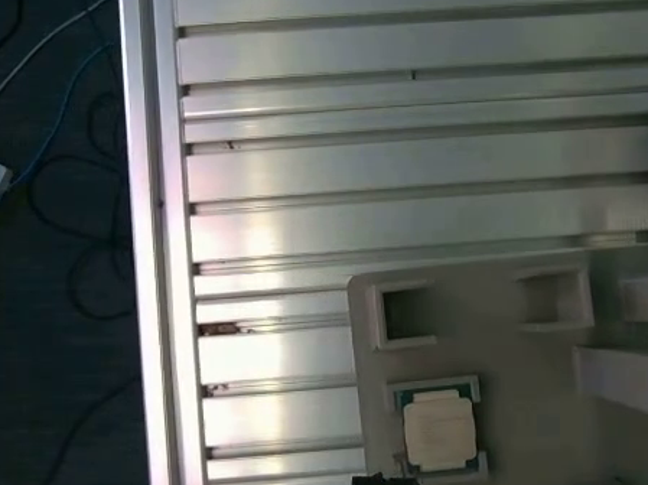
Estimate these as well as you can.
<question>The dark floor near [7, 407] is how far from the camera, in cm? Reply in plain English.</question>
<answer>118.8 cm.</answer>
<question>What is the depth value of the spot at pixel [433, 186], in cm? Reply in plain English.</question>
<answer>38.0 cm or so.</answer>
<question>How do the spot at pixel [7, 175] and the spot at pixel [540, 113] compare, which is closer to the camera? Reply in plain English.</question>
<answer>The spot at pixel [540, 113] is the nearer one.</answer>
